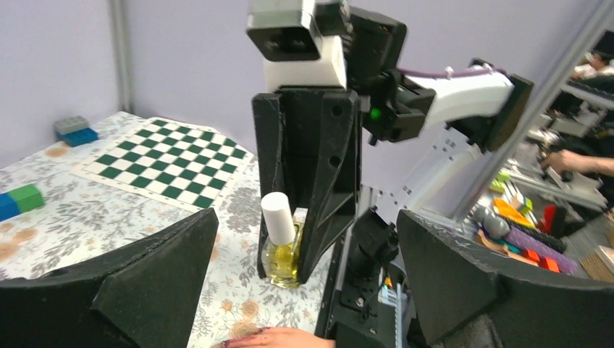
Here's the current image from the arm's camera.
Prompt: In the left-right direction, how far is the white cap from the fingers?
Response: Left 1.7 centimeters

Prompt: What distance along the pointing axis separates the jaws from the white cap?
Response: 1.9 centimeters

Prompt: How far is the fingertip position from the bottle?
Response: 4.8 centimeters

